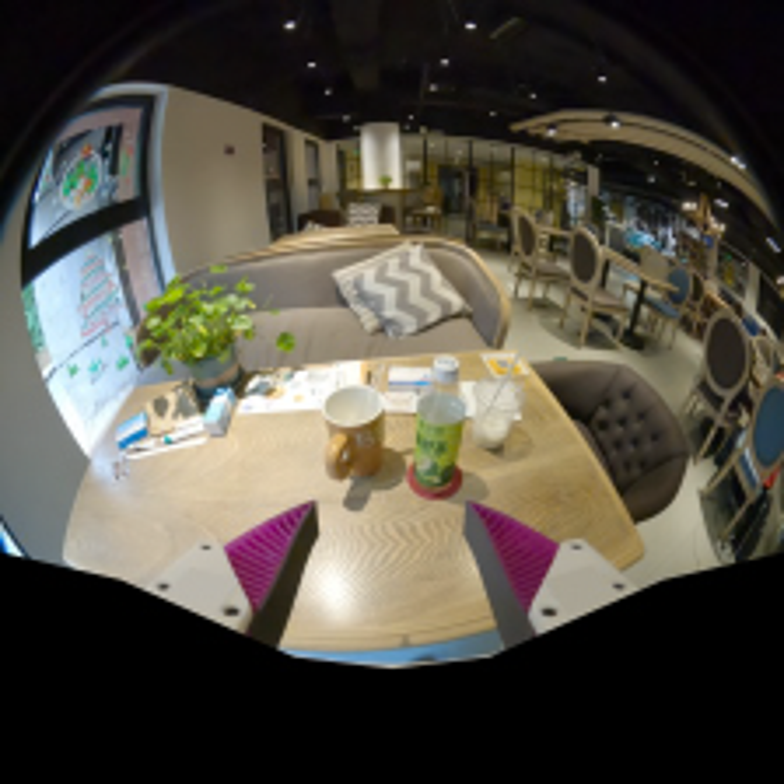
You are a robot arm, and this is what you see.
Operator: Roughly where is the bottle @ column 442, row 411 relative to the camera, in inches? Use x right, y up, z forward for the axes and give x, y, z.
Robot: (2.3, -1.0, 14.4)
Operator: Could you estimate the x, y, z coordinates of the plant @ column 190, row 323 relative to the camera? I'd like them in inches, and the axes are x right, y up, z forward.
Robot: (-16.8, 5.5, 20.8)
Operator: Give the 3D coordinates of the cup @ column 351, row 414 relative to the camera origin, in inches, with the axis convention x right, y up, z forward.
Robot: (-2.6, -1.5, 18.6)
